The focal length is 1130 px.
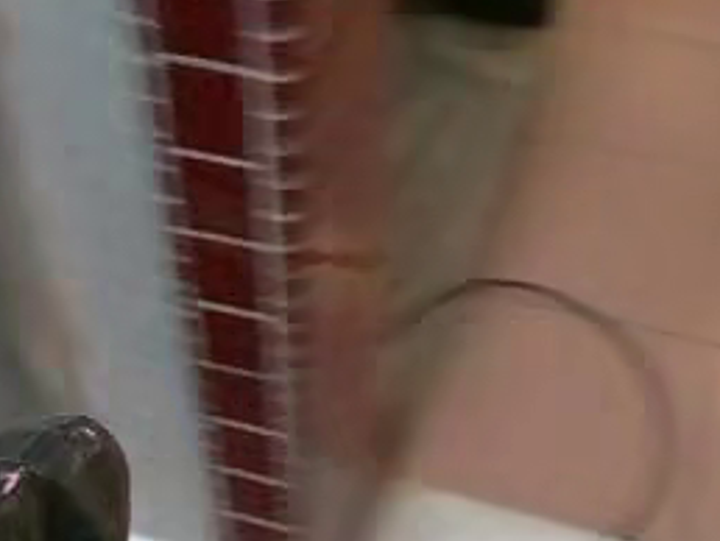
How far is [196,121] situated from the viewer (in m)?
0.532

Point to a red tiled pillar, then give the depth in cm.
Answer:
[252,188], 54.8 cm

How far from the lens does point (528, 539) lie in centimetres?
96.5

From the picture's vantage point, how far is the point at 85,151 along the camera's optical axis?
23.83 inches

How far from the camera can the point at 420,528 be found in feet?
3.191

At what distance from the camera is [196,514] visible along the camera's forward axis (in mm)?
811

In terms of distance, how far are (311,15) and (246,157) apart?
0.263ft

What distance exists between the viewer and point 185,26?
1.637 ft

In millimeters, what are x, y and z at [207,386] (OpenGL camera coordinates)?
(-90, -70, -669)

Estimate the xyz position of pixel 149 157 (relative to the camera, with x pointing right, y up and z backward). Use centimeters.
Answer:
(-10.4, 5.4, -57.1)

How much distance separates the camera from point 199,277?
60.4cm

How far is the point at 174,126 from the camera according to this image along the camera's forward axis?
0.539 metres
